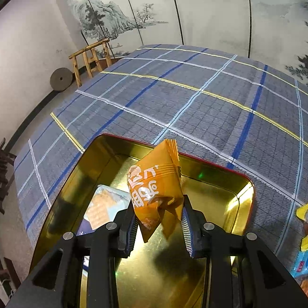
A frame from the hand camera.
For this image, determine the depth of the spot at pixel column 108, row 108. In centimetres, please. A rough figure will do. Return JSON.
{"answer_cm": 28}
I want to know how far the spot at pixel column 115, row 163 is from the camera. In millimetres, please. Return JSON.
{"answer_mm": 195}
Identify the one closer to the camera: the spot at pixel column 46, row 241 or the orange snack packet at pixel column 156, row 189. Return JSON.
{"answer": "orange snack packet at pixel column 156, row 189"}
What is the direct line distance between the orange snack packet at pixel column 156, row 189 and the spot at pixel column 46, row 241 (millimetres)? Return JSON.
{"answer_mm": 156}
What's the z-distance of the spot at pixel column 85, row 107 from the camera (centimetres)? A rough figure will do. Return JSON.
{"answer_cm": 31}
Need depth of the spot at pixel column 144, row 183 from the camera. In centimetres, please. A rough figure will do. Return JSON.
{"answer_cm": 9}
